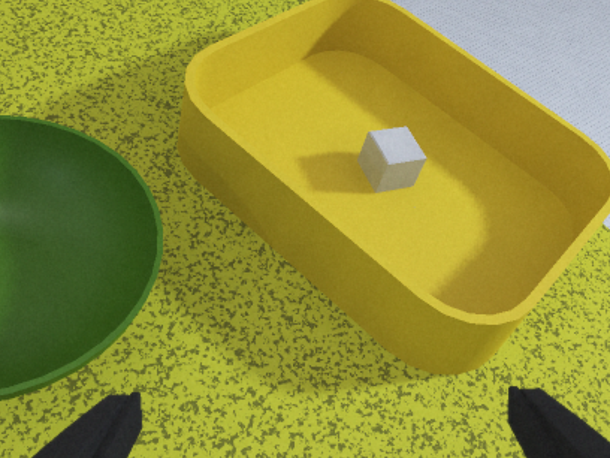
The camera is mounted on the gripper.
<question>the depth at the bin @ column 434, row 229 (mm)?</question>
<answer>487 mm</answer>
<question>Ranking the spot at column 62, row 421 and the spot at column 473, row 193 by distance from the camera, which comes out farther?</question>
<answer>the spot at column 473, row 193</answer>
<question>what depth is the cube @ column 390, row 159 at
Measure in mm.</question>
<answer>475 mm</answer>
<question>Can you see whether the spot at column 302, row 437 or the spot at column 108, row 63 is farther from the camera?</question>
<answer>the spot at column 108, row 63</answer>
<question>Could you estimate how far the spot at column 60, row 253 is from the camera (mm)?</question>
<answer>413 mm</answer>
